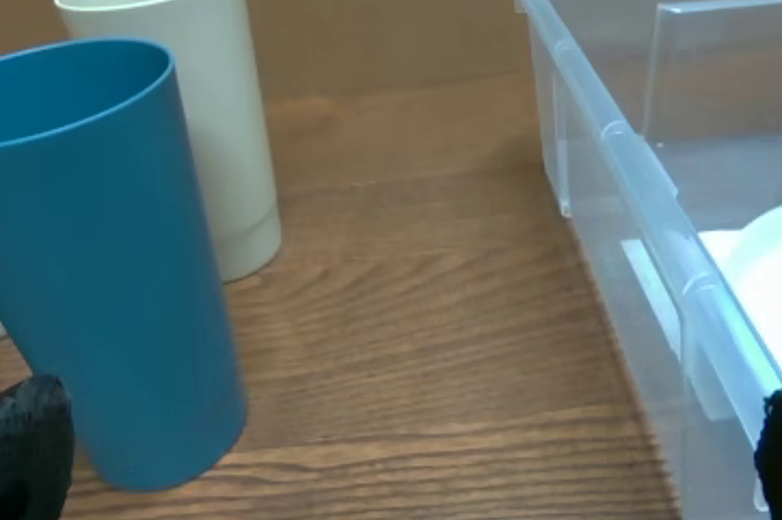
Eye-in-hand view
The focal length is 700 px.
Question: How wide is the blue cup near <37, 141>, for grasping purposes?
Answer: 7.6 centimeters

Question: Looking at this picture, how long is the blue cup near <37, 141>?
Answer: 17.7 centimeters

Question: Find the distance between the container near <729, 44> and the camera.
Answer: 44.4 centimeters

